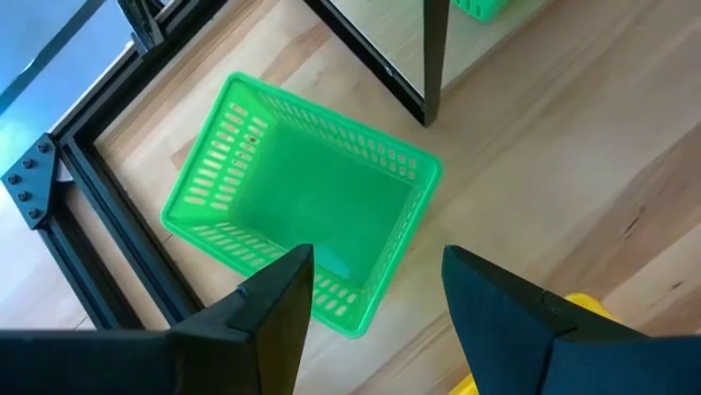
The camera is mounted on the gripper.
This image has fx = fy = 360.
From the camera's viewpoint, the farther of the spot at pixel (131,74) and the spot at pixel (666,65) is the spot at pixel (131,74).
The camera sees the spot at pixel (60,192) at a depth of 31.3 cm.
In camera coordinates, the spot at pixel (101,21) has a depth of 31.1 cm.
Straight-line distance, the spot at pixel (314,279) to the spot at pixel (630,69): 25.2 cm.
From the lens, the spot at pixel (314,279) is about 24.5 cm away.
From where the picture was taken, the spot at pixel (630,69) is about 23.0 cm away.
The spot at pixel (578,284) is at a depth of 22.6 cm.
